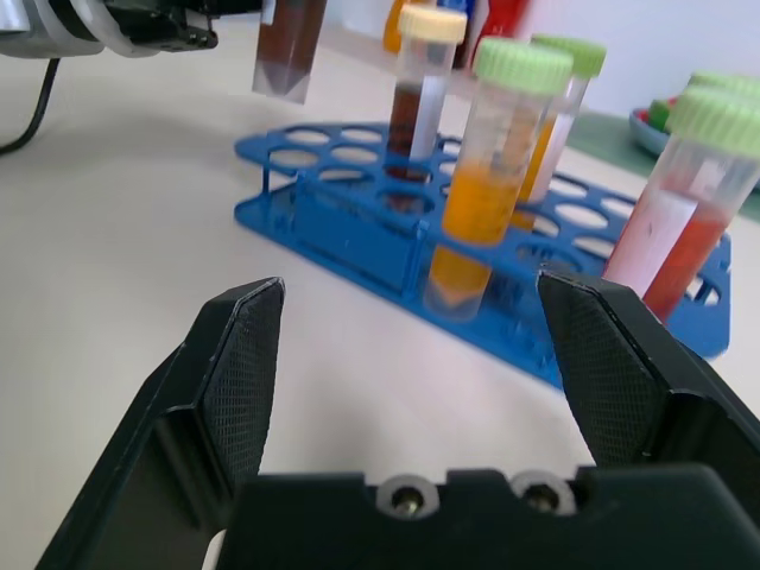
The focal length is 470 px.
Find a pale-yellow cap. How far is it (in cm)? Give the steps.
Pixel: (420, 23)
Endpoints: (400, 19), (465, 29)
Size in the image = √((465 − 400)² + (29 − 19)²) = 66 px
Actual size ≈ 3.3 cm
Distance from the camera = focal length × actual size ÷ size in the image = 470 × 3.3 ÷ 66 = 23.5 cm
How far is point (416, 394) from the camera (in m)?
0.183
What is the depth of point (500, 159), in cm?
17.5
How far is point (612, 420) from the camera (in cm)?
7.3
